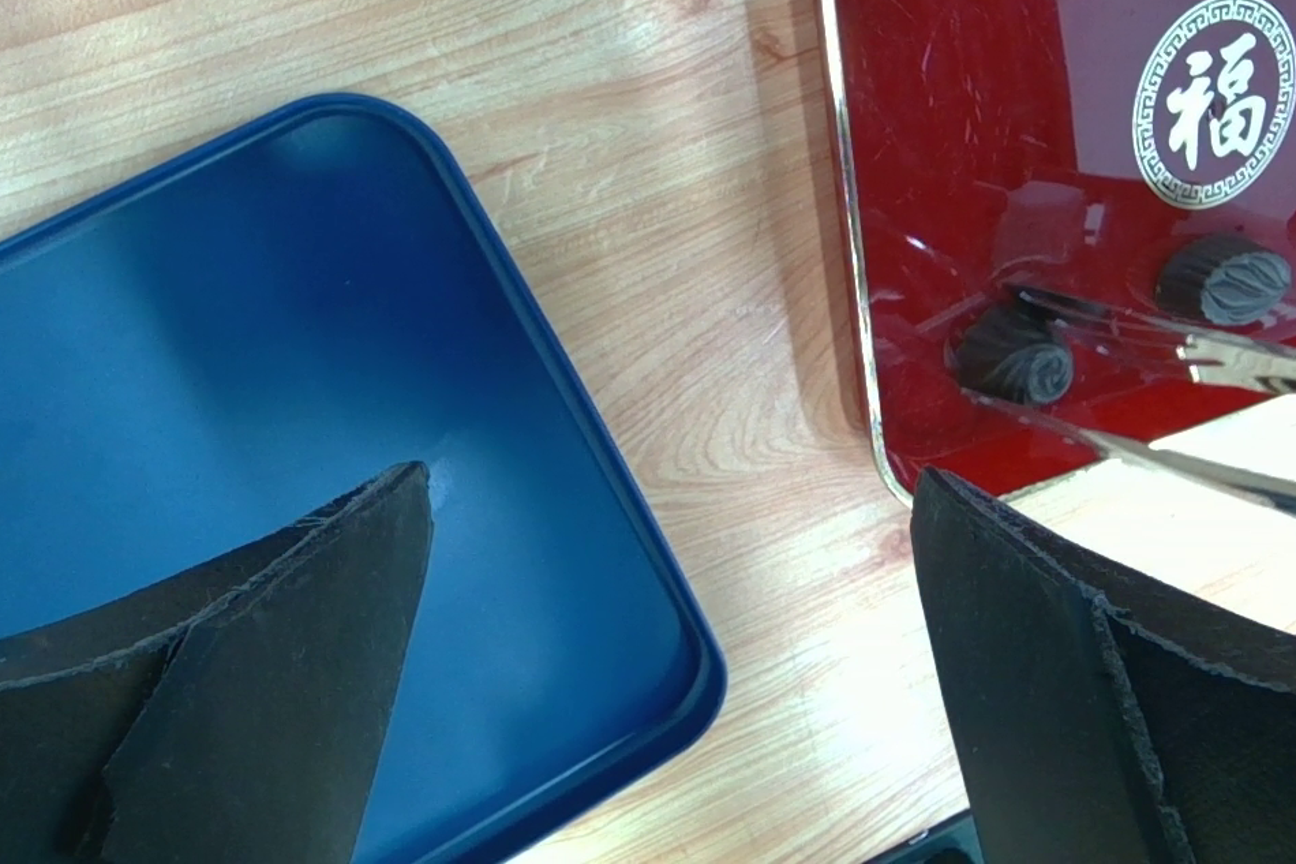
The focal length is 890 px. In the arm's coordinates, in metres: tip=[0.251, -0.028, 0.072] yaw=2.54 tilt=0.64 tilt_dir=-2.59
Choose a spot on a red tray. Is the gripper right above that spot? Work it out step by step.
Red tray: at (939, 127)
Going straight down, the gripper lands at: (592, 381)
Offset right in the image ≈ 0.086 m
Offset up in the image ≈ 0.058 m
Image right, in the arm's axes = (cos(yaw), sin(yaw)) = (cos(2.54), sin(2.54)) = (-0.824, 0.566)
Image up, in the arm's axes = (-sin(yaw), cos(yaw)) = (-0.566, -0.824)
Move = offset right * image right + offset up * image up = 0.086 * (-0.824, 0.566) + 0.058 * (-0.566, -0.824) = (-0.104, 0.001) m
New position = tip + move = (0.251, -0.028) + (-0.104, 0.001) = (0.147, -0.027) m
Length of the move = sqrt((-0.104)^2 + 0.001^2) = 0.104 m
Lined up (within 0.02 m)? 0.104 >= 0.02, so no
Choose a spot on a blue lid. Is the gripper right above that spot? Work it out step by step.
Blue lid: at (201, 414)
Going straight down, the gripper lands at: (592, 381)
Offset right in the image ≈ -0.083 m
Offset up in the image ≈ 0.000 m
Image right, in the arm's axes = (cos(yaw), sin(yaw)) = (cos(2.54), sin(2.54)) = (-0.824, 0.566)
Image up, in the arm's axes = (-sin(yaw), cos(yaw)) = (-0.566, -0.824)
Move = offset right * image right + offset up * image up = -0.083 * (-0.824, 0.566) + 0.000 * (-0.566, -0.824) = (0.068, -0.047) m
New position = tip + move = (0.251, -0.028) + (0.068, -0.047) = (0.319, -0.075) m
Length of the move = sqrt(0.068^2 + (-0.047)^2) = 0.083 m
Lined up (within 0.02 m)? 0.083 >= 0.02, so no
